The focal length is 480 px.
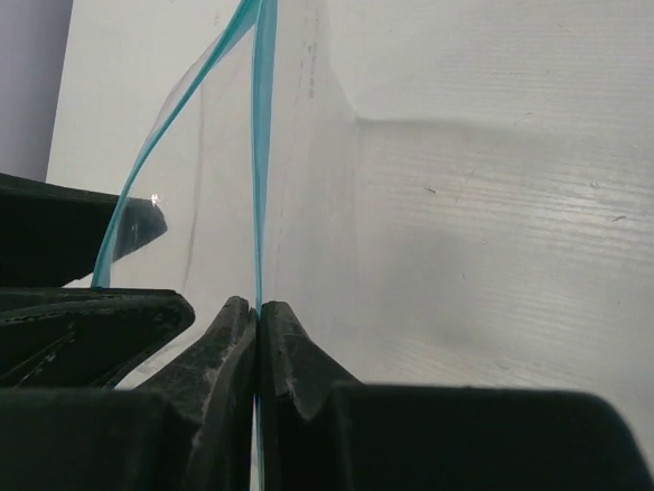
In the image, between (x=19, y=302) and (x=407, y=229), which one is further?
(x=407, y=229)

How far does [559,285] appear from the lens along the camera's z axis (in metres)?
0.301

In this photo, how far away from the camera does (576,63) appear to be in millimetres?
303

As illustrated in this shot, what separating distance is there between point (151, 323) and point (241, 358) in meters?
0.064

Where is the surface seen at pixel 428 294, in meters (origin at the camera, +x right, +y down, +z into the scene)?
(0.067, 0.033, 0.338)

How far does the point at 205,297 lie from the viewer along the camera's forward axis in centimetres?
42.2

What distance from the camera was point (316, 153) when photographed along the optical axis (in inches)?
15.23

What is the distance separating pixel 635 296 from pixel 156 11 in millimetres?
491

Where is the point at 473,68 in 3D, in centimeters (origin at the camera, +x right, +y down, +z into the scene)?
(9.5, -11.6, 33.2)

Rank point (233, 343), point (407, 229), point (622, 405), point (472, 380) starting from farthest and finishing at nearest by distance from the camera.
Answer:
point (407, 229)
point (472, 380)
point (622, 405)
point (233, 343)

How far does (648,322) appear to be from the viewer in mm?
280

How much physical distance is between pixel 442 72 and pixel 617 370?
211mm

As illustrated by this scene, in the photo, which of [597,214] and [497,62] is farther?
[497,62]

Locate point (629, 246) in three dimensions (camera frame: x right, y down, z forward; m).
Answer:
(0.165, 0.000, 0.286)

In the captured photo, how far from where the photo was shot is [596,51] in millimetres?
298

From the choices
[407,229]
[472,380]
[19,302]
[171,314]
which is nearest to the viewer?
[19,302]

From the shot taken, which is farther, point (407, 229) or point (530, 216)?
point (407, 229)

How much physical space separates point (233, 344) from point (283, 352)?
0.013 metres

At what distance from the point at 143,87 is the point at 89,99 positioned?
0.335ft

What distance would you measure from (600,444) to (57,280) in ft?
0.670

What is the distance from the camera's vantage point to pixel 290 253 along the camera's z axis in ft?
1.289

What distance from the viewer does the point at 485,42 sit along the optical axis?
12.92 inches

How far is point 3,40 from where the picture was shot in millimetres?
547
